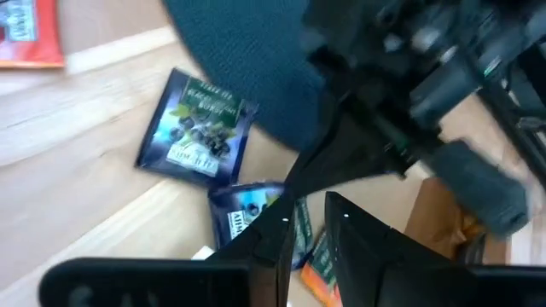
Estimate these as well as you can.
The real-world width of the dark blackcurrant packet at (194, 144) is close to 6 cm.
The distance from the camera to the dark blackcurrant packet at (194, 144) is 18 cm.
